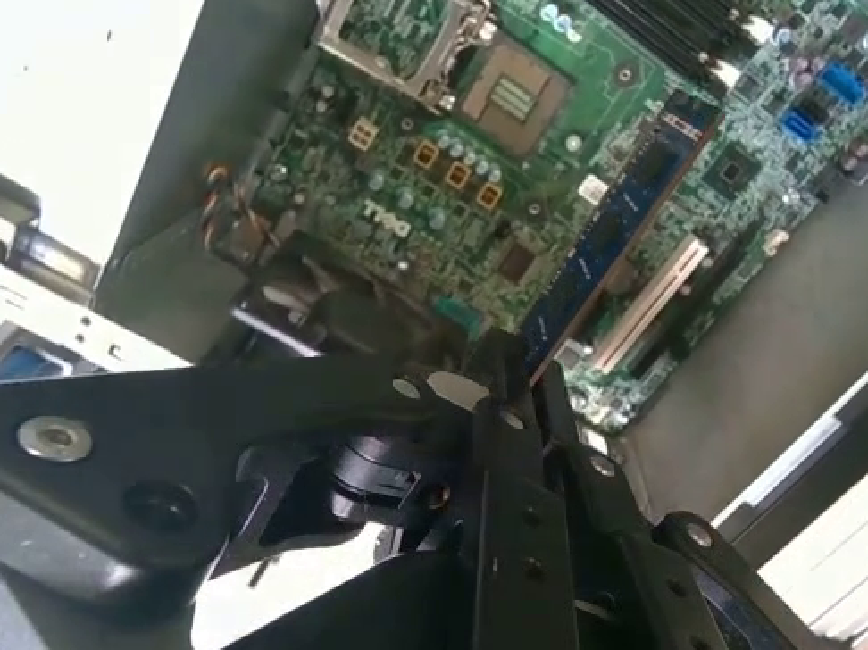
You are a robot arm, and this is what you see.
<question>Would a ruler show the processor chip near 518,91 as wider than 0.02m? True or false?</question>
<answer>True</answer>
